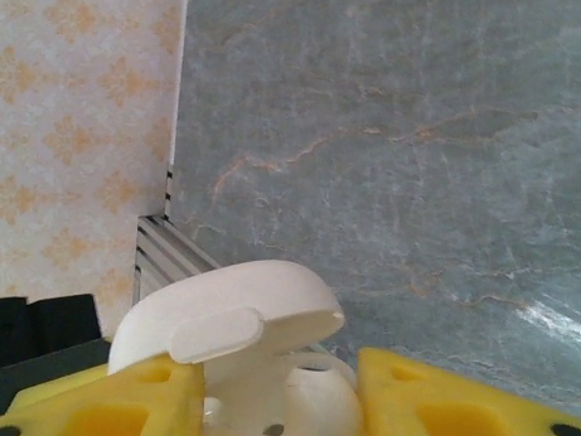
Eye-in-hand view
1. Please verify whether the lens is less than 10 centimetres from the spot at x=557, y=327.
nope
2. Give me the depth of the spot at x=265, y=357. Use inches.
The camera is 3.7 inches from the spot at x=265, y=357.
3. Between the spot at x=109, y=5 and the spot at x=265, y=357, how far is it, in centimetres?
Just about 57.1 centimetres.
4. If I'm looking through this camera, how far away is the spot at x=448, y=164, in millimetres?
The camera is 296 millimetres from the spot at x=448, y=164.
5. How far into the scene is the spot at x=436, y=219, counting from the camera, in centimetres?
I'd estimate 30.7 centimetres.
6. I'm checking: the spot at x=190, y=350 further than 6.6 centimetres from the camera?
yep
